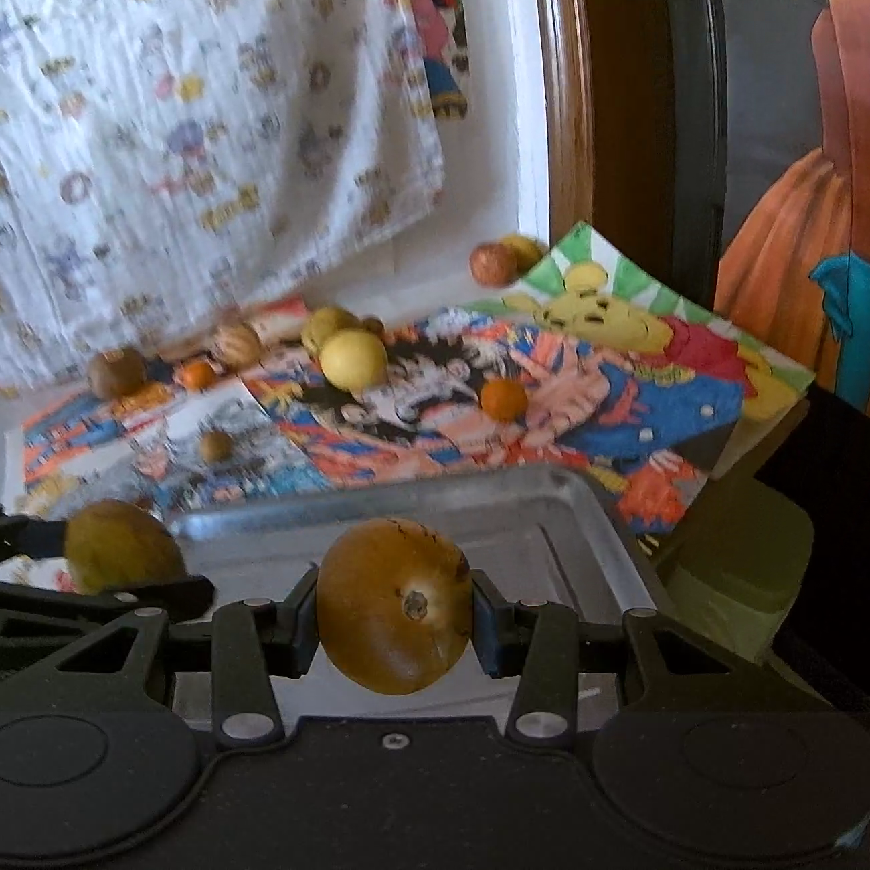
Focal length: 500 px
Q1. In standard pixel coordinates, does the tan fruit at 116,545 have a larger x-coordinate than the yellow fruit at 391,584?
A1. No

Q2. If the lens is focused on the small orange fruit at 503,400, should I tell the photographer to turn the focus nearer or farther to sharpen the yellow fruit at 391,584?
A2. Nearer

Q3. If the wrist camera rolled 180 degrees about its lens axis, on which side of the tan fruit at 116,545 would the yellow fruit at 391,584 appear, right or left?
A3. Left

